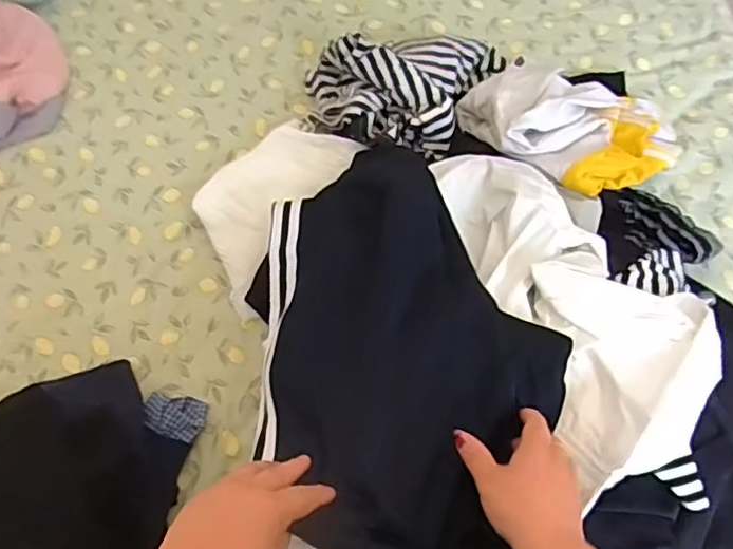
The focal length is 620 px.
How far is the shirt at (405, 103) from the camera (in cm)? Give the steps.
Edge pixels: (307, 120), (506, 61)
Physical span: about 29.0 cm
Apparent span = sqrt((506 - 307)^2 + (120 - 61)^2) = 208 px
Depth = focal length * physical span / apparent span = 620 * 29.0 / 208 = 86.4 cm
